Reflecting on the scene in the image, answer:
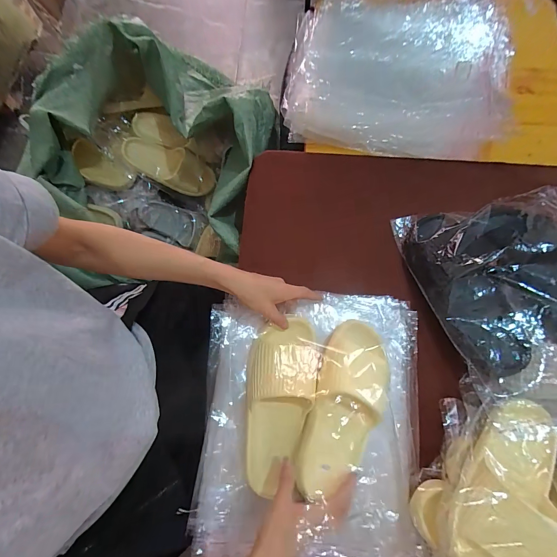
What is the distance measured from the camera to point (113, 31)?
2.103 ft

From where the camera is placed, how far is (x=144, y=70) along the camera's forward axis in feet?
2.413

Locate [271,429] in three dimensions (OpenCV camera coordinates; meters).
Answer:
(-0.011, 0.238, 0.467)

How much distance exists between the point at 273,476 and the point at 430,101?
2.361ft

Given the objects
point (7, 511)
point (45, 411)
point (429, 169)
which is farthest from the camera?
point (429, 169)

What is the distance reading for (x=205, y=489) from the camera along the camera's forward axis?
440mm

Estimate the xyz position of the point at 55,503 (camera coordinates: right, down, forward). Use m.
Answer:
(-0.175, 0.176, 0.226)

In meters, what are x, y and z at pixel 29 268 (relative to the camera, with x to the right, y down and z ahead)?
(-0.224, -0.008, 0.264)

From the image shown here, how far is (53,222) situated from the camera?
294 mm

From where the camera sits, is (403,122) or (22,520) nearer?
(22,520)

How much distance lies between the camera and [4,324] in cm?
22.4

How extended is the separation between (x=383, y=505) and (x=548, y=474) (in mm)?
220

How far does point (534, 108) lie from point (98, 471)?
3.344 feet

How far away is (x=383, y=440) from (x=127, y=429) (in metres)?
0.377

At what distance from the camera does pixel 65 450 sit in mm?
253

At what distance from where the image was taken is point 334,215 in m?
0.637

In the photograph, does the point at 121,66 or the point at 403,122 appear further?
the point at 121,66

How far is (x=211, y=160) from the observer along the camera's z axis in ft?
2.940

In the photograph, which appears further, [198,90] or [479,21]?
[198,90]

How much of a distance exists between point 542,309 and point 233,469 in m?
0.519

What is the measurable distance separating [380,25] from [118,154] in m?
0.689

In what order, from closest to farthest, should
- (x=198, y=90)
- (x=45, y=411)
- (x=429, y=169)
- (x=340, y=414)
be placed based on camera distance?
(x=45, y=411), (x=340, y=414), (x=429, y=169), (x=198, y=90)

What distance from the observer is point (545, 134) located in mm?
692
